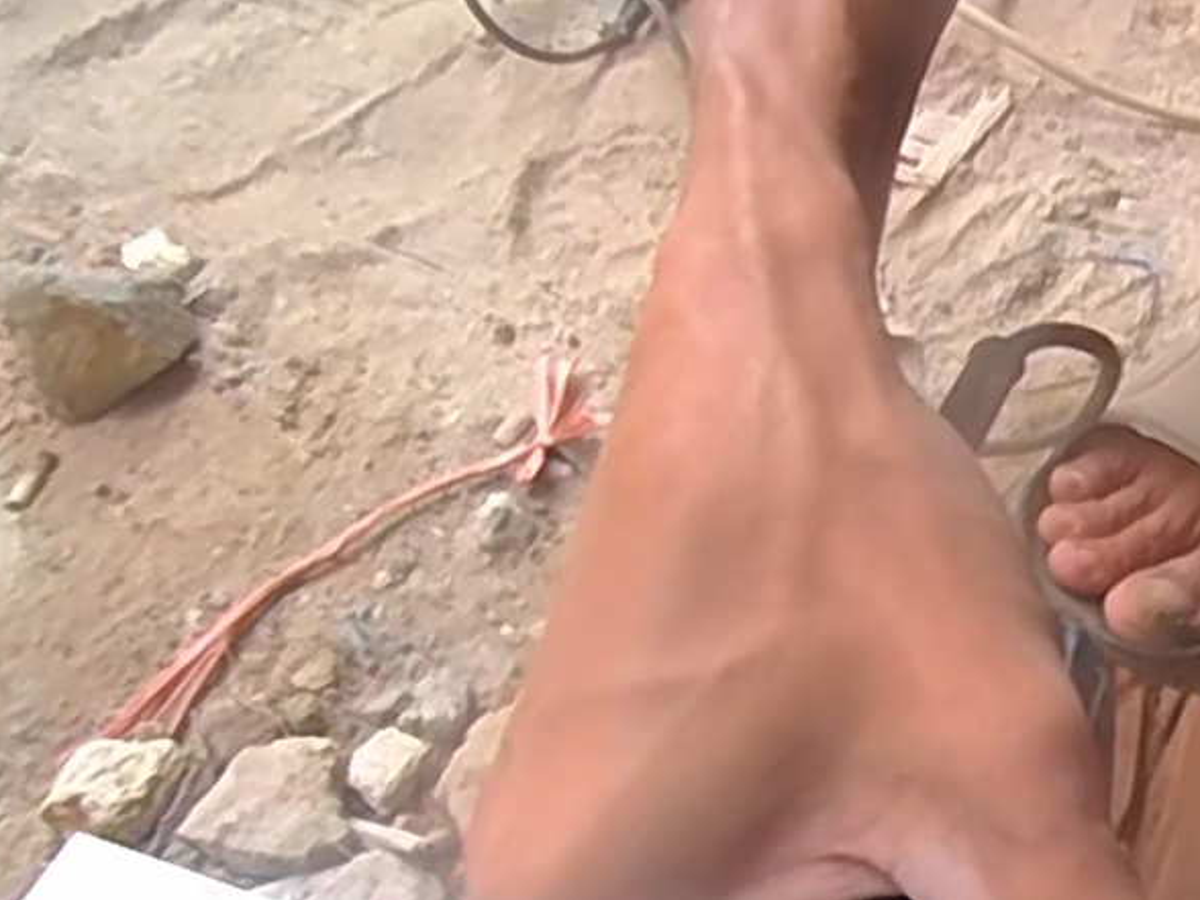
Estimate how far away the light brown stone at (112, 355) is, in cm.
56.8
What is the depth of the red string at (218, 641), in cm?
49.8
